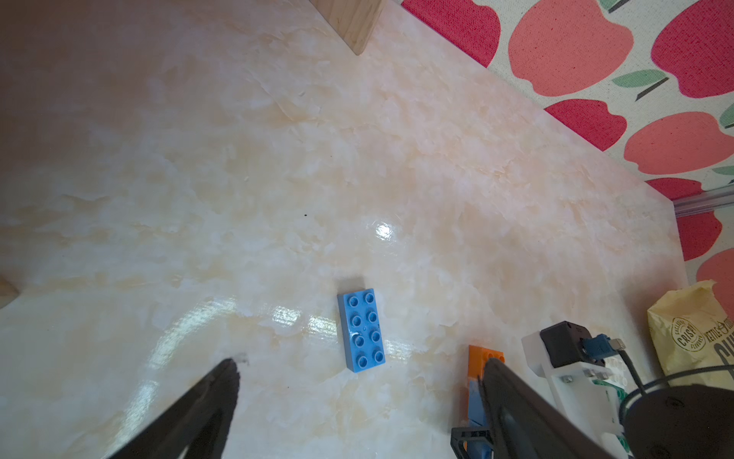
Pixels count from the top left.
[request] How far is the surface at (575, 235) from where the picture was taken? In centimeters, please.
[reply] Somewhere near 42.5 cm.
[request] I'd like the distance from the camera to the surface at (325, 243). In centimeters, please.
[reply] It's 26.0 cm away.
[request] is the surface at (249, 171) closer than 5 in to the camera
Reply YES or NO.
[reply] NO.
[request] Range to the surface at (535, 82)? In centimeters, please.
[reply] Close to 48.0 cm.
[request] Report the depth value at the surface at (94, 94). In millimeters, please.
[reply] Somewhere near 214 mm.
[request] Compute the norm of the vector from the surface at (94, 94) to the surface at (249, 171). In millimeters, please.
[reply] About 132 mm apart.
